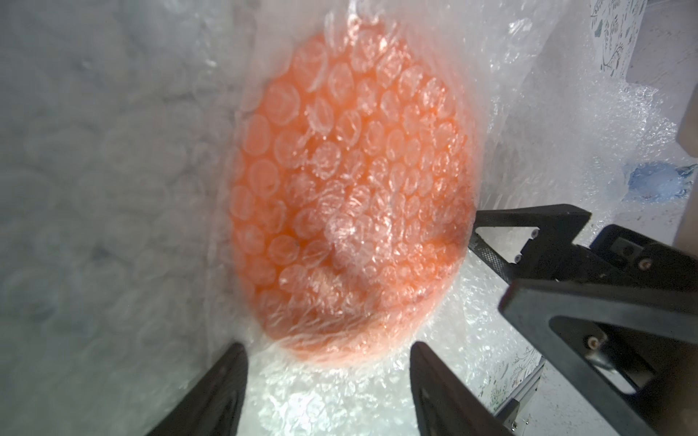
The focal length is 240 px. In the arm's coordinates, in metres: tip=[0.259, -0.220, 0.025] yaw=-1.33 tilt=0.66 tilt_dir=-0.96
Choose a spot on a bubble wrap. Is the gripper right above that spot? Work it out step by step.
Bubble wrap: pixel (127, 85)
Going straight down, the gripper lands at: (318, 335)
Error right in the picture ~ -0.050 m
Error up in the picture ~ 0.086 m
Picture right, in the arm's axes = (cos(yaw), sin(yaw)) = (cos(-1.33), sin(-1.33)) = (0.238, -0.971)
Picture up, in the arm's axes = (-sin(yaw), cos(yaw)) = (0.971, 0.238)
Move = error right * picture right + error up * picture up = -0.050 * (0.238, -0.971) + 0.086 * (0.971, 0.238) = (0.072, 0.069) m
New position = tip + move = (0.259, -0.220) + (0.072, 0.069) = (0.331, -0.151) m
Distance to move = sqrt(0.072**2 + 0.069**2) = 0.100 m
Lined up (within 0.02 m)? 0.100 >= 0.02, so no
